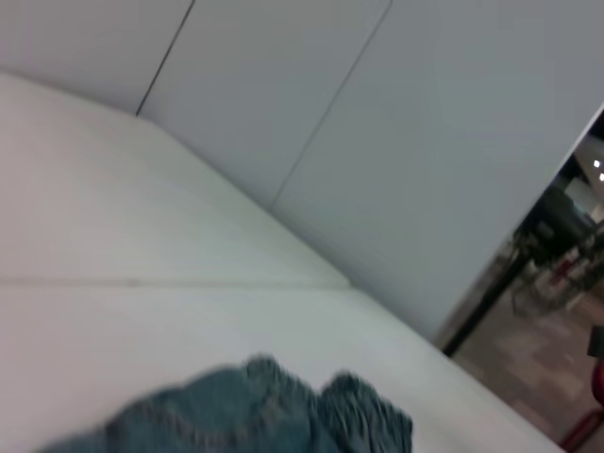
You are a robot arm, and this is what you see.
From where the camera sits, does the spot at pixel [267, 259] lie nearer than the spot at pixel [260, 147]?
Yes
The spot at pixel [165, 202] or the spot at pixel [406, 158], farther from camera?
spot at pixel [406, 158]
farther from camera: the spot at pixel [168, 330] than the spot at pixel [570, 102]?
No
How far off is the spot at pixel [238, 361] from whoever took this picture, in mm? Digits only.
507
